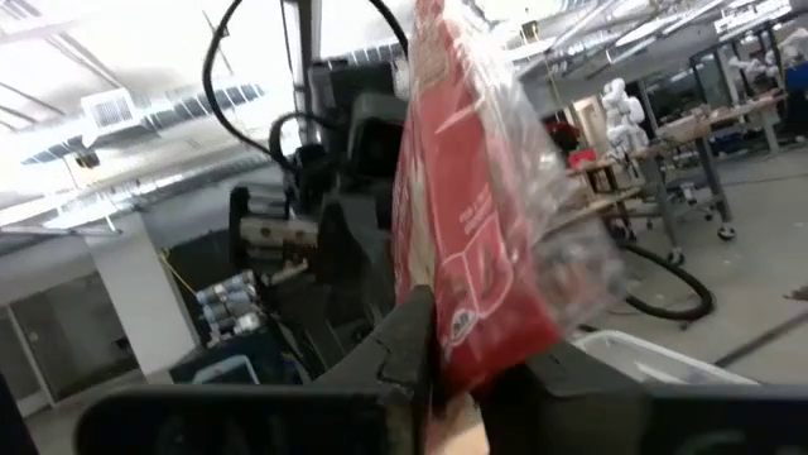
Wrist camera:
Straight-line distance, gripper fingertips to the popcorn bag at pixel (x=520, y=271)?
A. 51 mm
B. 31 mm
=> A
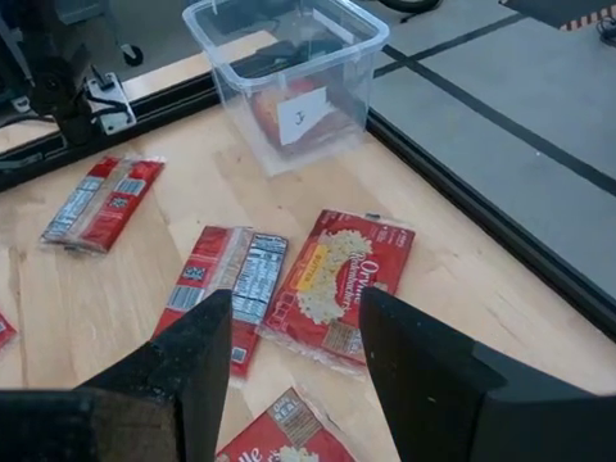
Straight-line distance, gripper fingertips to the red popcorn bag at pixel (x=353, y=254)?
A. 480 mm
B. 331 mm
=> B
